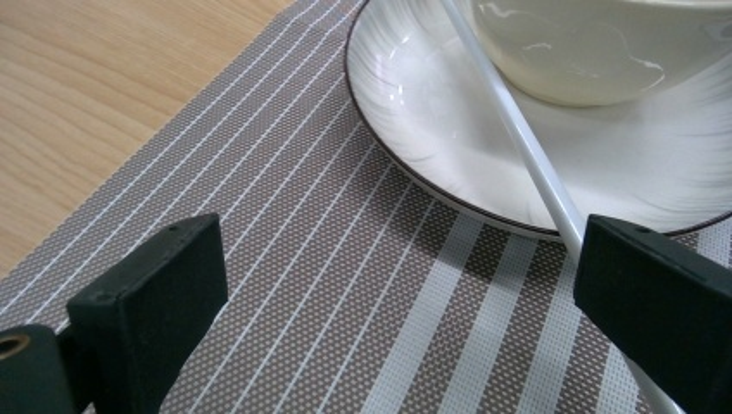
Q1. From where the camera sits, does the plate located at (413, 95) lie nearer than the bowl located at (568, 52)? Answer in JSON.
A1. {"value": false}

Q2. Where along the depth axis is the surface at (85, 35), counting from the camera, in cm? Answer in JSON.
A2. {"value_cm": 23.3}

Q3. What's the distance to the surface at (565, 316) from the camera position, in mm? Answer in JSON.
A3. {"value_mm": 138}

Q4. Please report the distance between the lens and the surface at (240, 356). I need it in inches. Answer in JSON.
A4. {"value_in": 5.3}

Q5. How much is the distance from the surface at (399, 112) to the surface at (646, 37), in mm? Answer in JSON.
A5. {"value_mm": 95}

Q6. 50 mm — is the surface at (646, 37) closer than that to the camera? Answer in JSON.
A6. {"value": false}

